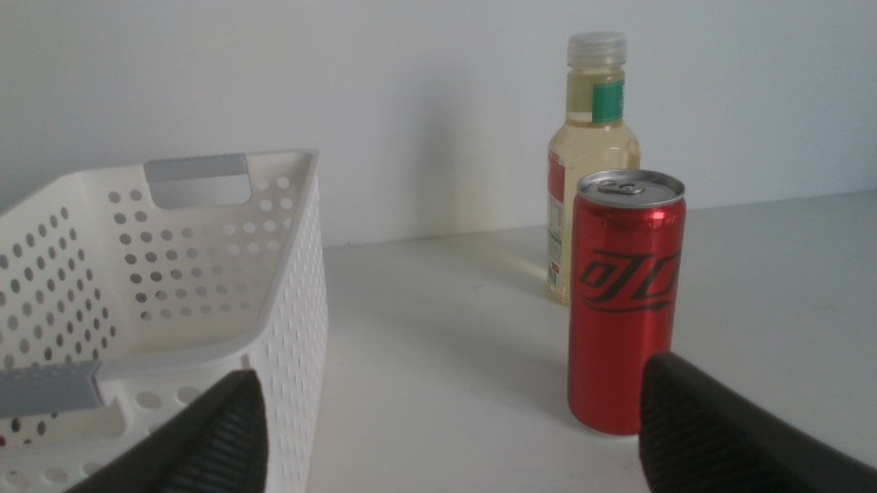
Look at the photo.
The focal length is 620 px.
the bottle distance along gripper axis (cm) = 34.7
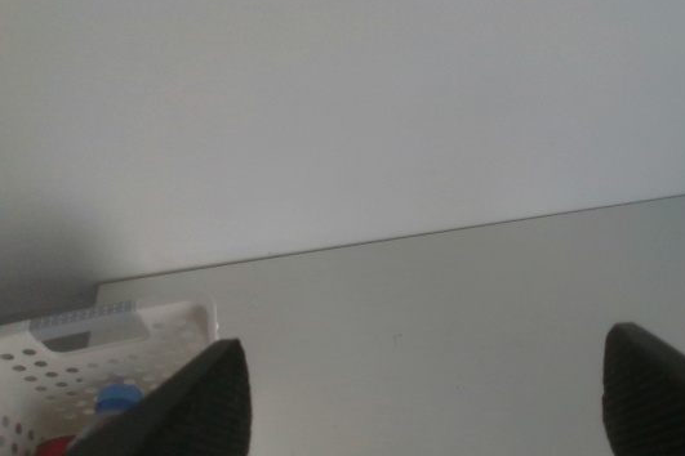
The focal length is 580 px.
the bottle near (119, 397) distance along gripper axis (cm) = 26.3
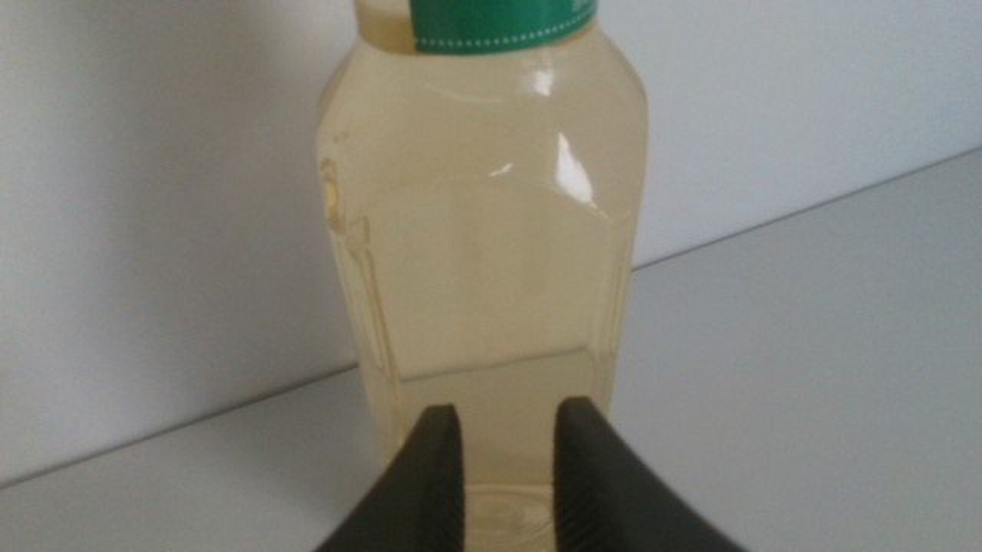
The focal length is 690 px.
the bottle distance along gripper axis (cm) = 9.9
